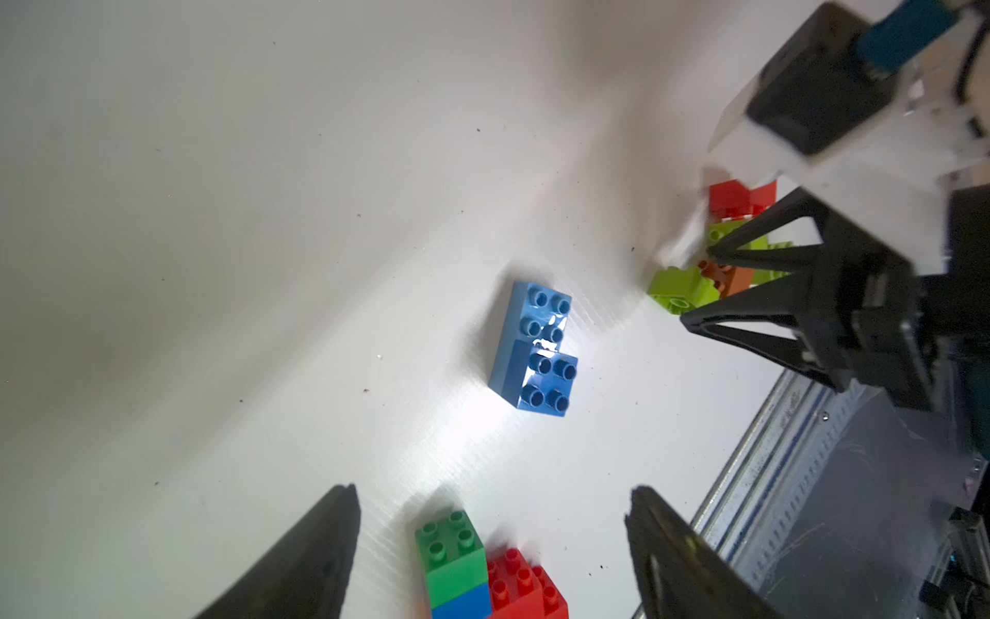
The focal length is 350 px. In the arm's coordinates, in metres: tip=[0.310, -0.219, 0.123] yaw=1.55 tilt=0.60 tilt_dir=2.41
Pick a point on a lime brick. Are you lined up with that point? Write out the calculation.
Lime brick: pixel (451, 551)
Spot straight below the gripper: (415, 400)
Gap right in the picture: about 0.013 m
Gap up in the picture: about -0.071 m
Picture right, in the arm's axes = (cos(yaw), sin(yaw)) = (cos(1.55), sin(1.55)) = (0.021, 1.000)
Picture up, in the arm's axes = (-sin(yaw), cos(yaw)) = (-1.000, 0.021)
Move = gap right * picture right + gap up * picture up = 0.013 * (0.021, 1.000) + (-0.071) * (-1.000, 0.021) = (0.071, 0.012) m
Goal = tip + move = (0.310, -0.219) + (0.071, 0.012) = (0.381, -0.207) m
Length of the move = sqrt(0.071^2 + 0.012^2) = 0.072 m
Lined up (within 0.02 m)? 0.072 >= 0.02, so no
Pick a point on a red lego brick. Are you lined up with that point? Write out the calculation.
Red lego brick: pixel (517, 589)
Spot straight below the gripper: (415, 400)
Gap right in the picture: about 0.053 m
Gap up in the picture: about -0.105 m
Picture right, in the arm's axes = (cos(yaw), sin(yaw)) = (cos(1.55), sin(1.55)) = (0.021, 1.000)
Picture up, in the arm's axes = (-sin(yaw), cos(yaw)) = (-1.000, 0.021)
Move = gap right * picture right + gap up * picture up = 0.053 * (0.021, 1.000) + (-0.105) * (-1.000, 0.021) = (0.106, 0.051) m
Goal = tip + move = (0.310, -0.219) + (0.106, 0.051) = (0.416, -0.168) m
Length of the move = sqrt(0.106^2 + 0.051^2) = 0.118 m
Lined up (within 0.02 m)? 0.118 >= 0.02, so no
